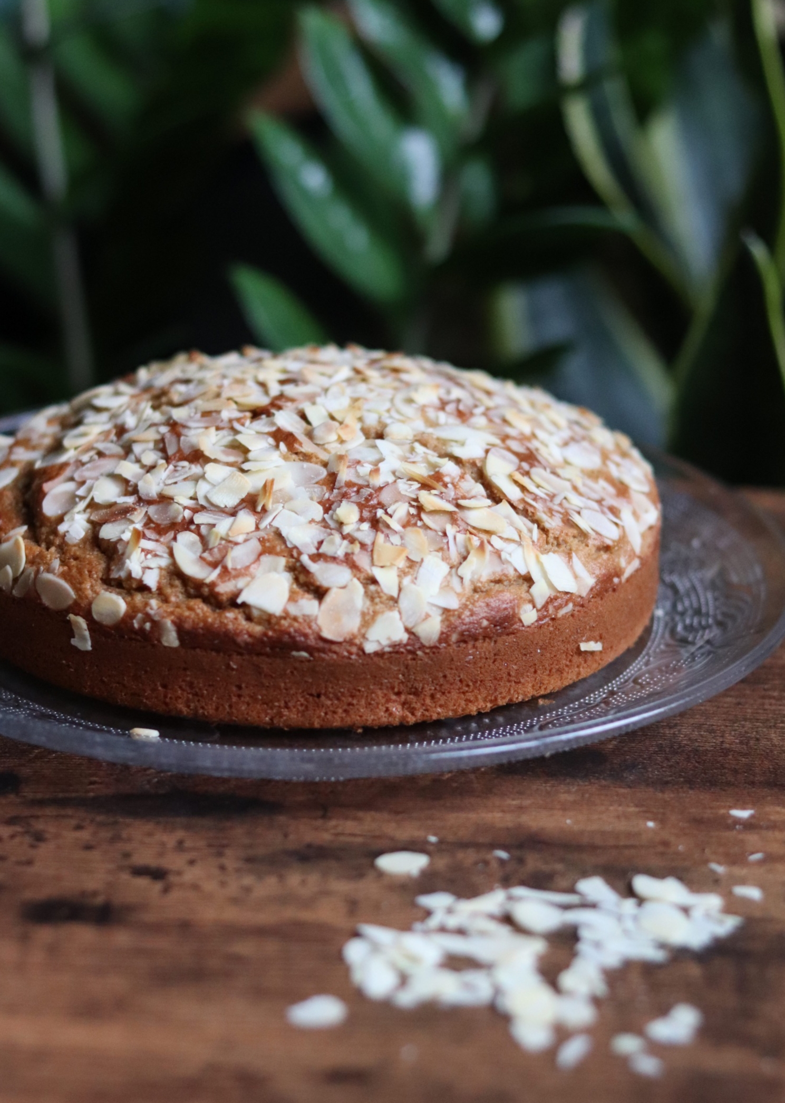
Input: How wide is the sliced almond topping located at column 341, row 611 from the gripper's point of view?
Output: 1.2cm.
Input: What's the real length of the sliced almond topping located at column 341, row 611, longest dimension?
Output: 1.9cm.
Input: how far away is the sliced almond topping located at column 341, row 611 from the camera in this shot
Output: 47.8cm.
